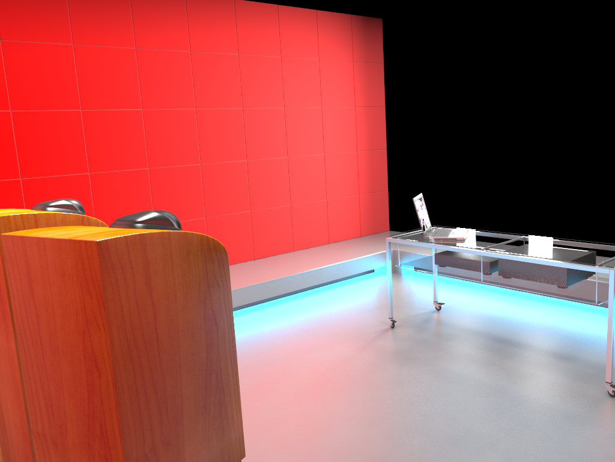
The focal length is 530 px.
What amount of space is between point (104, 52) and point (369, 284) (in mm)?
3094

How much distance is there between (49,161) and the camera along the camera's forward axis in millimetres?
4120

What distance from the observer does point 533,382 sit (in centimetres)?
297

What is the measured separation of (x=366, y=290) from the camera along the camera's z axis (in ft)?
16.2

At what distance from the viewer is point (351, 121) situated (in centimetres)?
604

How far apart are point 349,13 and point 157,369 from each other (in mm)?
5826

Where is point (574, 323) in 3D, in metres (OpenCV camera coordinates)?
(1.91, 0.66, 3.81)

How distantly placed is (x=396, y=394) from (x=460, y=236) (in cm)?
121

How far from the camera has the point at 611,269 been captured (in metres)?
2.67

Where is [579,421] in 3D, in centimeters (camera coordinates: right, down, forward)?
(131, 91, 255)

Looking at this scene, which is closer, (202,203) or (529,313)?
(529,313)

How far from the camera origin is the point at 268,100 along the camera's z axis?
17.5ft

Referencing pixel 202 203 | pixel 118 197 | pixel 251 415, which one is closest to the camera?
pixel 251 415

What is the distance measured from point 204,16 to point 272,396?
3469mm

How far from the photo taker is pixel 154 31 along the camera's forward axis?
454 cm

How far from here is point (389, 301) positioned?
3.92 m

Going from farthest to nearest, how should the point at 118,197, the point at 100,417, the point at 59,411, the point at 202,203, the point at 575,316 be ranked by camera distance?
the point at 202,203 → the point at 118,197 → the point at 575,316 → the point at 59,411 → the point at 100,417

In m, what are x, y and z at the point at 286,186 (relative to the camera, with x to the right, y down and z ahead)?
(-0.22, -0.46, 5.56)

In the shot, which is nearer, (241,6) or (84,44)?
(84,44)

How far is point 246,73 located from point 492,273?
3.03 meters

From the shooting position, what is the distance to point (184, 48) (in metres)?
4.72

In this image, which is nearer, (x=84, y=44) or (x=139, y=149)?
(x=84, y=44)

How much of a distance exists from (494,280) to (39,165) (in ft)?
11.2
